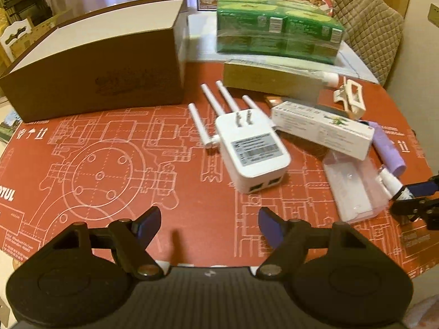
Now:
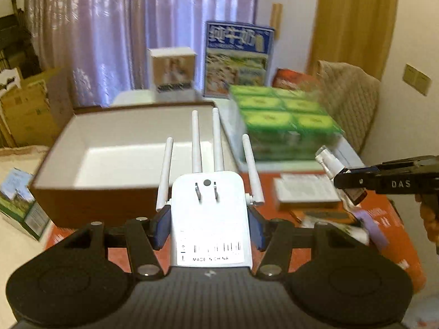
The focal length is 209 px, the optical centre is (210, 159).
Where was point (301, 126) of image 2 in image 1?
[287, 14]
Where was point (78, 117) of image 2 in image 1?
[61, 27]
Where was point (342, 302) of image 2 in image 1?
on the gripper
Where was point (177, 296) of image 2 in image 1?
on the gripper
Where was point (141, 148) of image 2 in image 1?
hidden
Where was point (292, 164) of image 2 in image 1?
[281, 59]
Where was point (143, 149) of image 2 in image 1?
hidden
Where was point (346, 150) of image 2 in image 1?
[357, 63]
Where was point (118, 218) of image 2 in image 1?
[63, 97]
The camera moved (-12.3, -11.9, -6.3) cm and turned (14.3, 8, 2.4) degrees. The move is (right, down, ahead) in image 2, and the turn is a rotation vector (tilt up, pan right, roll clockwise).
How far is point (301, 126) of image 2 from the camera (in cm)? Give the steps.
Match in image 1: (287, 14)
Lens distortion: too large to triangulate
Estimated depth ≈ 45.3 cm
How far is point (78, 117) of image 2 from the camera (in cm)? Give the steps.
Match in image 1: (61, 27)
Lens distortion: too large to triangulate
Estimated depth ≈ 42.1 cm
